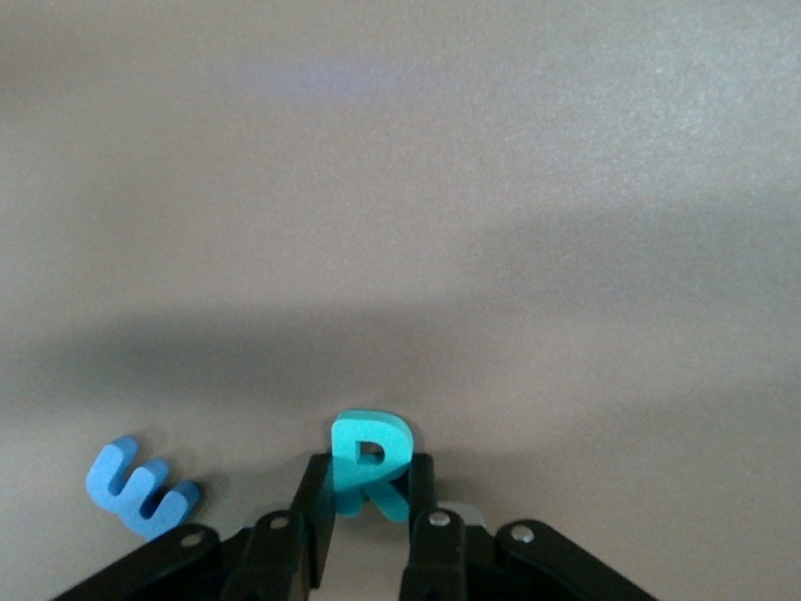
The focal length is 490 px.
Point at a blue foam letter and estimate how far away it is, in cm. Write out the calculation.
Location: (359, 475)
Edge pixels: (368, 496), (374, 411)
Apparent span = sqrt((374 - 368)^2 + (496 - 411)^2) = 85 px
True span: about 2.8 cm
Depth = focal length * true span / apparent span = 490 * 2.8 / 85 = 16.1 cm
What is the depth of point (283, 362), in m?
0.162
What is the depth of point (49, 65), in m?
0.160
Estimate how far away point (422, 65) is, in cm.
14.2
